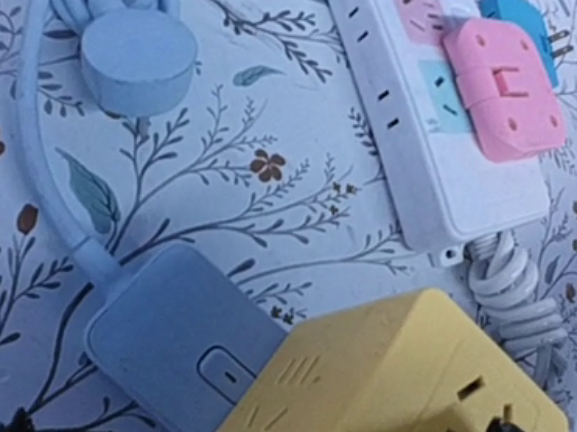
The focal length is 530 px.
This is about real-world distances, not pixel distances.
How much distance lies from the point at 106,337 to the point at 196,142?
8.3 centimetres

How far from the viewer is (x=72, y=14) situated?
0.164m

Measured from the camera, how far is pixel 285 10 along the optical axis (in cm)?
22.6

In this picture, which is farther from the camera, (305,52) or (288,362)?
(305,52)

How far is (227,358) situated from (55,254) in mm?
63

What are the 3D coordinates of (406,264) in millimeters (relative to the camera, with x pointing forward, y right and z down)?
(221, 50, 21)

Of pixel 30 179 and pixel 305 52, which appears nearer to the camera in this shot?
pixel 30 179

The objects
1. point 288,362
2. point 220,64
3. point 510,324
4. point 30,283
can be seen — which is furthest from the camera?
point 510,324

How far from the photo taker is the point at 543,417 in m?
0.108

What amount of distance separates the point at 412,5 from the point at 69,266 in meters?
0.182

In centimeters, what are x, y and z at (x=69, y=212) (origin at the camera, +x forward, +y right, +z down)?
(15.7, -6.9, -0.1)

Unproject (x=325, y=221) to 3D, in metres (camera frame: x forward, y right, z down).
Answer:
(0.207, 0.015, 0.002)

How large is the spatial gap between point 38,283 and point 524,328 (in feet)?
0.641

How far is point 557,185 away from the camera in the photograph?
29.6cm

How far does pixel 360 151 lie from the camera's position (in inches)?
8.83

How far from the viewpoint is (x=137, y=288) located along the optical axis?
140mm

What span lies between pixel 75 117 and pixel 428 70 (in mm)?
143

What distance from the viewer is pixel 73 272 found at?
15.6 centimetres

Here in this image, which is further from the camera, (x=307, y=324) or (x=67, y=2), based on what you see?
(x=67, y=2)

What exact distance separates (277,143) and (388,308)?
11.1 centimetres

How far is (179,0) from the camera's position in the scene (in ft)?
0.605

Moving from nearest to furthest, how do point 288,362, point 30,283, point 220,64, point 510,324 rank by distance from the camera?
point 288,362 → point 30,283 → point 220,64 → point 510,324

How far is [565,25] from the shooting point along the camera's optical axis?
37.0 cm
